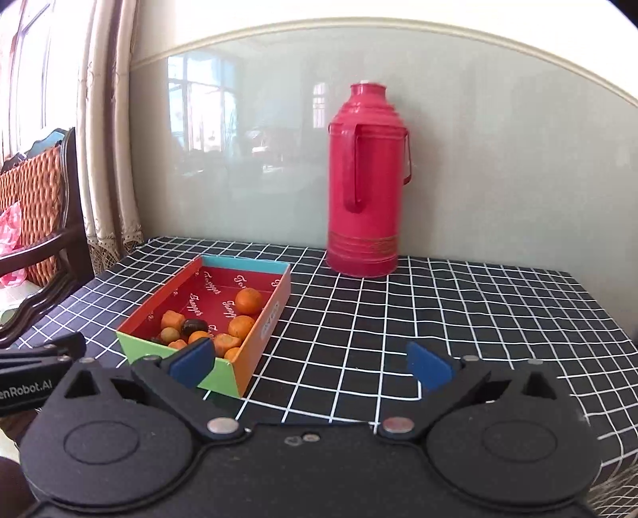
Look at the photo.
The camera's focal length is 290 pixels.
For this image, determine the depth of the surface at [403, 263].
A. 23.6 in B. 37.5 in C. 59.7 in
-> A.
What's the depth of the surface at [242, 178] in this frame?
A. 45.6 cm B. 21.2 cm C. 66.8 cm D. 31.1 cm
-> C.
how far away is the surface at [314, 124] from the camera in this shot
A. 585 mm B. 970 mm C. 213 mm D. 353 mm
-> A.
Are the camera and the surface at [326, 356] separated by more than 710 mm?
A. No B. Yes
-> A.
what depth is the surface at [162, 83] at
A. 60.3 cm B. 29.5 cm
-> A.
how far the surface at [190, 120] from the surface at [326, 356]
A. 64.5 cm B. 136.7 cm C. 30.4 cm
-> A.
